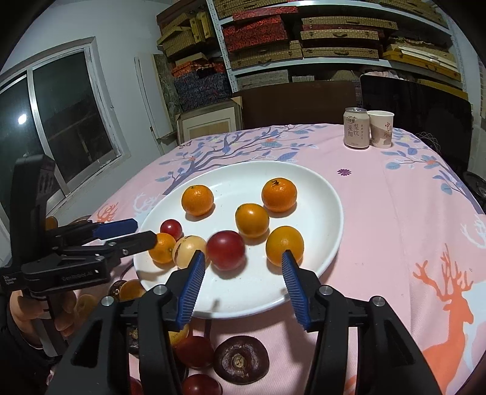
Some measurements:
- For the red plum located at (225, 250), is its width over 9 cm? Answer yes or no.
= no
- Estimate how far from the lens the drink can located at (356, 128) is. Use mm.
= 335
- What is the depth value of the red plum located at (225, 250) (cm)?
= 16.7
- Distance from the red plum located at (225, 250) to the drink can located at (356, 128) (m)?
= 0.380
